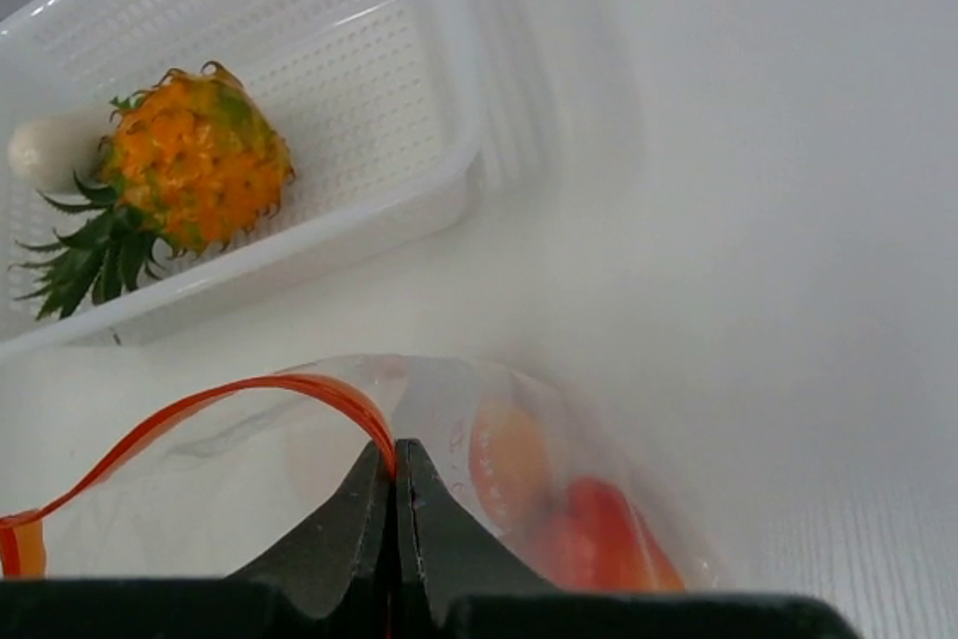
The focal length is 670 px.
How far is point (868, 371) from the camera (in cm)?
31.1
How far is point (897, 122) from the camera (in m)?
0.33
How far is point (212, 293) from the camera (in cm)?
41.5
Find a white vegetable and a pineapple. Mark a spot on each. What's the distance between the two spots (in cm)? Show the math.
White vegetable: pixel (53, 149), depth ≈ 39.7 cm
Pineapple: pixel (193, 166), depth ≈ 38.2 cm
Offset in the image plane ≈ 9.1 cm
Depth offset = 39.7 − 38.2 = 1.5 cm
Distance = √(offset in the image plane² + depth offset²) = √(9.1² + 1.5²) = 9.2 cm
